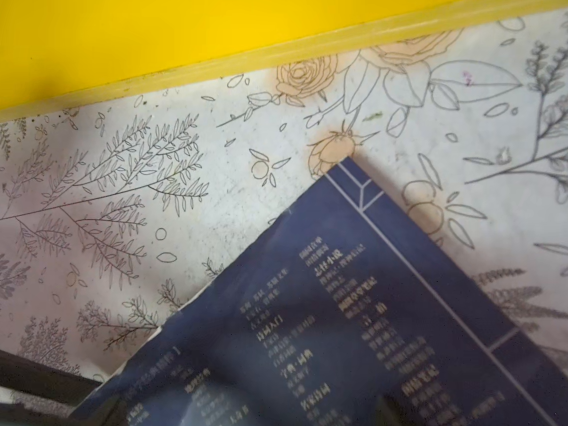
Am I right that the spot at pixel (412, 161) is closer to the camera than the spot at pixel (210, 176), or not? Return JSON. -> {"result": true}
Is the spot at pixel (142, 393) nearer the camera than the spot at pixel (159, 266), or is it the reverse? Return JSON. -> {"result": "spot at pixel (142, 393)"}
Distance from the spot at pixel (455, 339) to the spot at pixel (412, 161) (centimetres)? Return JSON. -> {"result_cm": 5.4}
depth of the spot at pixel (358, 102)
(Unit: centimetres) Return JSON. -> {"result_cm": 13.1}
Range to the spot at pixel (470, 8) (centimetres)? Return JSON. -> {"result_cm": 11.7}
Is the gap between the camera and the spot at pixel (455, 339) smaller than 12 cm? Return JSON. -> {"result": true}
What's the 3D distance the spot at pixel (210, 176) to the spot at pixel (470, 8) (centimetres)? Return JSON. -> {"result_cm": 10.8}
